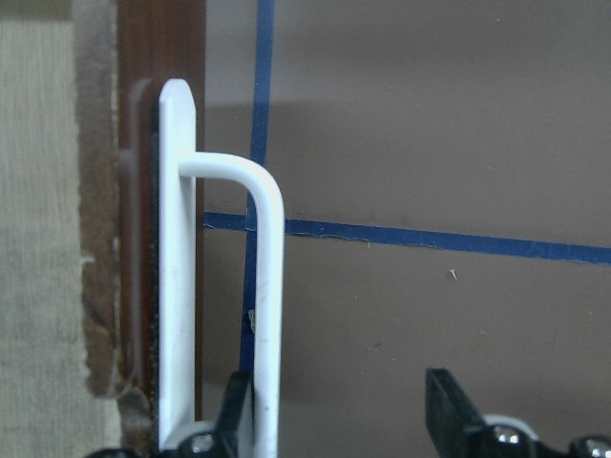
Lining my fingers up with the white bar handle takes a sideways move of 4.8 cm left.
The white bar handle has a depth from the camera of 12.8 cm.
